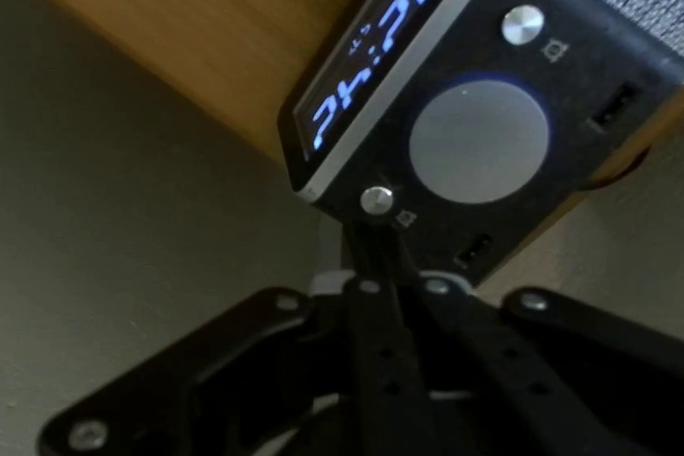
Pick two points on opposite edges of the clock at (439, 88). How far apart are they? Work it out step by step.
True size ≈ 10.2 cm
Opposite edges: (338, 21), (583, 184)
Size in pixels = sqrt((583 - 338)^2 + (184 - 21)^2) = 294 px
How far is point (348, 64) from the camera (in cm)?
20.7
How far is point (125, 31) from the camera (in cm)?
24.0
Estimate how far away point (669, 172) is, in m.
0.32
